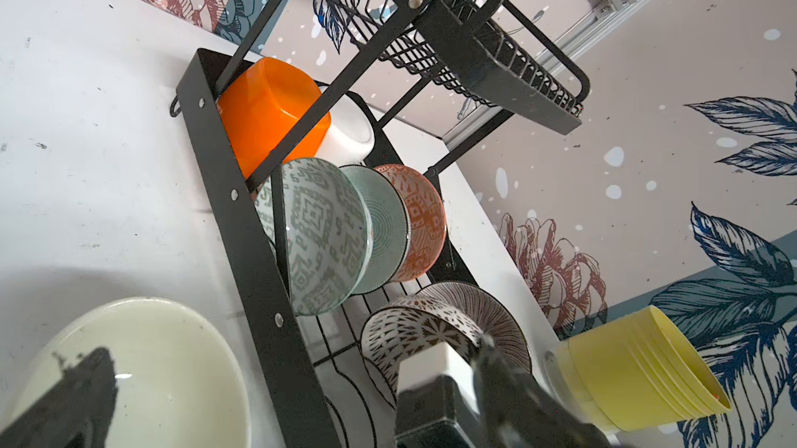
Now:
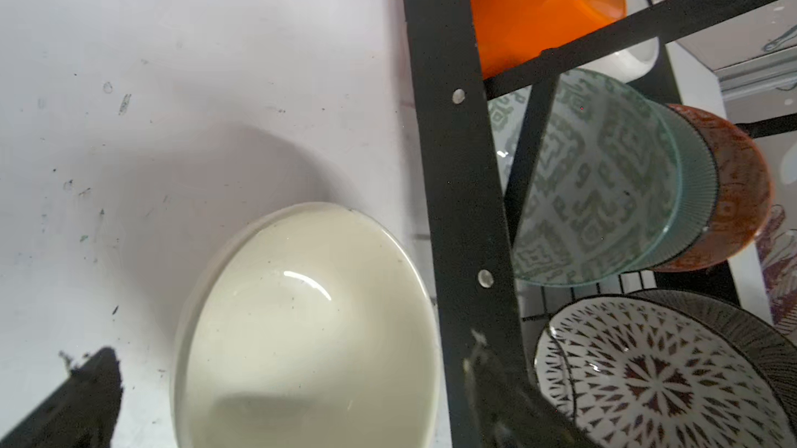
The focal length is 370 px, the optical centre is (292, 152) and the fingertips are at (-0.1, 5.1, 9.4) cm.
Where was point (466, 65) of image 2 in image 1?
[233, 173]
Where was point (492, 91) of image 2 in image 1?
[251, 186]
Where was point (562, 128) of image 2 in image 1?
[317, 198]
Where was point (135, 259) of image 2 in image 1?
out of view
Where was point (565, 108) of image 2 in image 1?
[313, 184]
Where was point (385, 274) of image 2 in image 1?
[193, 340]
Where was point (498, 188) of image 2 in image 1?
[270, 253]
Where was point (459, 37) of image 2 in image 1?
[225, 155]
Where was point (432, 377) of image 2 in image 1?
[245, 418]
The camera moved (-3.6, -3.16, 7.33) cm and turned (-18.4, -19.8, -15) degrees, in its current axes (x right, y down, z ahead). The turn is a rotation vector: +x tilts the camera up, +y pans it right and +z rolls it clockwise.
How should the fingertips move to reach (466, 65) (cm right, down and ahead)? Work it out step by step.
Same point in image 1: (233, 173)
Lens distortion: small
Without the rotation = (233, 173) rotated by (18.4, 19.8, 15) degrees = (375, 52)
Shift in x = 375 - 466 = -91 px
Pixels from centre = 375 - 292 = 83 px
Depth = (focal length × move right - pixels from centre × move ahead) / shift = (370 × (-3.6) - 83 × 7.33) / (-91) = (-1332 - 608.39) / (-91) = -1940.39 / (-91) = 21.3 cm
Right of the camera ≈ 10.1 cm
Down from the camera ≈ -4.7 cm
From the fingertips = (right, down, depth) - fingertips = (10.1, -4.7, 21.3) - (-0.1, 5.1, 9.4) = (10.2, -9.8, 11.9) cm
Between the fingers? no
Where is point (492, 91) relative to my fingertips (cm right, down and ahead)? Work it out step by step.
Same point in image 1: (251, 186)
Lens distortion: small
Without the rotation = (251, 186) rotated by (18.4, 19.8, 15) degrees = (389, 70)
Shift in x = 389 - 492 = -103 px
Pixels from centre = 389 - 292 = 97 px
Depth = (focal length × move right - pixels from centre × move ahead) / shift = (370 × (-3.6) - 97 × 7.33) / (-103) = (-1332 - 711.01) / (-103) = -2043.01 / (-103) = 19.8 cm
Right of the camera ≈ 10.8 cm
Down from the camera ≈ -3.0 cm
From the fingertips = (right, down, depth) - fingertips = (10.8, -3.0, 19.8) - (-0.1, 5.1, 9.4) = (10.9, -8.1, 10.4) cm
Between the fingers? no
